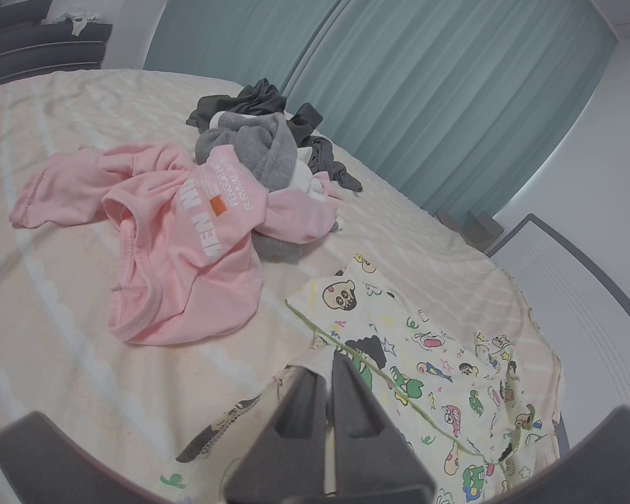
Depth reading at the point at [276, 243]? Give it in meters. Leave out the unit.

0.231

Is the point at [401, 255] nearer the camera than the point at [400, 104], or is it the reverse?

point at [401, 255]

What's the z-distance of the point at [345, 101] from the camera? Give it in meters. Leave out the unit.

1.146

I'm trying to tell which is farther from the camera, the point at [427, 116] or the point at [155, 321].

point at [427, 116]

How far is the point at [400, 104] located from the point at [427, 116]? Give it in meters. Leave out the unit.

0.185

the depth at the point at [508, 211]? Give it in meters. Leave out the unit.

1.103

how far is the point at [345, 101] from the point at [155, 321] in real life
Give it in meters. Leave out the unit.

1.460

